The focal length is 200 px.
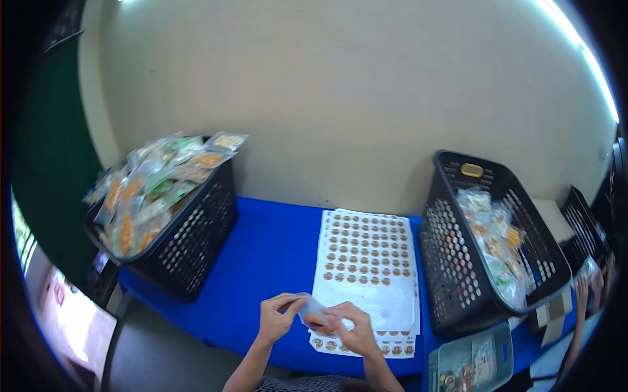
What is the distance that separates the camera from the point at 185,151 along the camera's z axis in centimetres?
55.0

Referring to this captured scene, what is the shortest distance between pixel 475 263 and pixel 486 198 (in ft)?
1.55

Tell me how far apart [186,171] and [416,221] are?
86.7 cm

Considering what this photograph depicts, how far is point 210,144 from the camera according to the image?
23.89 inches

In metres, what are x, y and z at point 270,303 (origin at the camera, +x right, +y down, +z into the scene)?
(-0.083, 0.192, 0.292)

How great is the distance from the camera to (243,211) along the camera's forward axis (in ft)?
2.68

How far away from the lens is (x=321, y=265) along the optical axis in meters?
0.64

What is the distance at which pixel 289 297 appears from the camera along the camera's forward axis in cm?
30.1

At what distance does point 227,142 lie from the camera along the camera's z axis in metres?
0.59

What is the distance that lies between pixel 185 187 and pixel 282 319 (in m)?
0.41

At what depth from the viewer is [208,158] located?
522 mm

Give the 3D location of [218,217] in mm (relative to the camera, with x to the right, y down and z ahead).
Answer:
(-326, 92, 591)

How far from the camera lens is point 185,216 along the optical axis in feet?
1.33

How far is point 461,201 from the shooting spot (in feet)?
2.04

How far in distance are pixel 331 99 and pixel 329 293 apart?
0.65 m

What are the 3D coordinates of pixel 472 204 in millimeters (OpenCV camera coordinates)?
(593, 57, 609)
